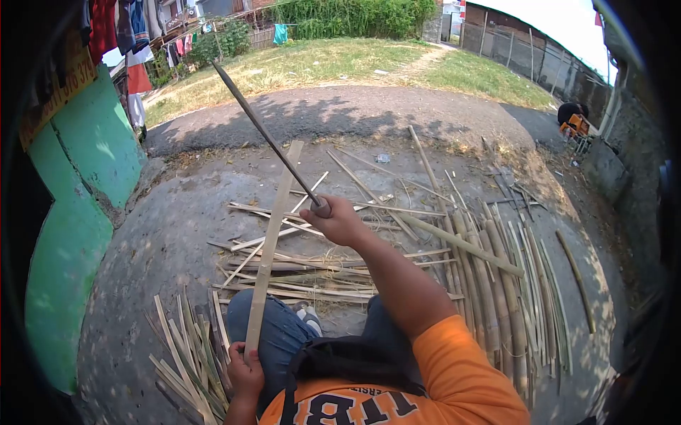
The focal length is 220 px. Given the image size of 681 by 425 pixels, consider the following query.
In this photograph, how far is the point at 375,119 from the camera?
5.229 feet

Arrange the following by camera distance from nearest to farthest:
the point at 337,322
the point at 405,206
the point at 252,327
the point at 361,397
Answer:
1. the point at 361,397
2. the point at 252,327
3. the point at 337,322
4. the point at 405,206

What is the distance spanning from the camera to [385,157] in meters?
1.414

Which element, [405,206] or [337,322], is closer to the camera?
[337,322]

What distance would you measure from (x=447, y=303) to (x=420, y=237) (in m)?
0.734

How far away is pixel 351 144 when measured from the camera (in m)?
1.475

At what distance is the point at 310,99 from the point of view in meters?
1.815

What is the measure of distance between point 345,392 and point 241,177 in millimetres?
1351

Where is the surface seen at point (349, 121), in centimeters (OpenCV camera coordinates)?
(5.8, -73.0, 157.1)

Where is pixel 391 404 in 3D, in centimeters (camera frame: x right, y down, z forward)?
(7.0, 26.9, 21.9)

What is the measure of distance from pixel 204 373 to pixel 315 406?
685 mm

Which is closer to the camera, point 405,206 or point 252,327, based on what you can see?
point 252,327

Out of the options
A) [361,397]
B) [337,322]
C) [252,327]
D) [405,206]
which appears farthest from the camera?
[405,206]

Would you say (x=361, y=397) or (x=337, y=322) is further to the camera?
(x=337, y=322)

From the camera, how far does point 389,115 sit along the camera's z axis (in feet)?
5.335

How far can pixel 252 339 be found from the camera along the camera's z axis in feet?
1.224

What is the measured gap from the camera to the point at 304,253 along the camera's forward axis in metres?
1.020

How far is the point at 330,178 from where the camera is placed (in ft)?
4.277

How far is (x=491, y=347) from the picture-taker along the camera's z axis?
2.140ft

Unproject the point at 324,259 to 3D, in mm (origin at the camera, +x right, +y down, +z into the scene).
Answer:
(-76, 186, 930)

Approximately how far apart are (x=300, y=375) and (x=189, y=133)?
83.13 inches

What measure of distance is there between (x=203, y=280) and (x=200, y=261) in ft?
0.361

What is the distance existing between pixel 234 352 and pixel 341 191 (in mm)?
1013
